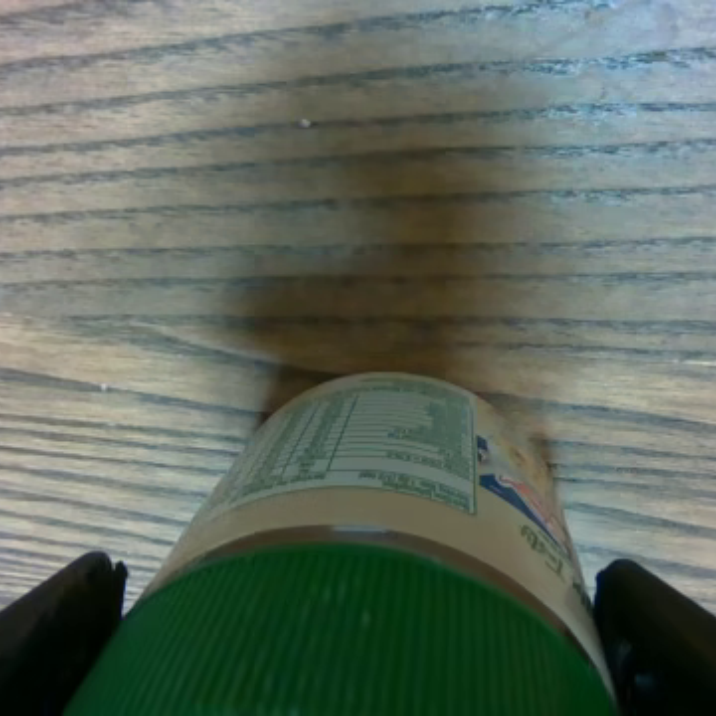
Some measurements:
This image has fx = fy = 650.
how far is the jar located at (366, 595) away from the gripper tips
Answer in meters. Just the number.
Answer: 0.031
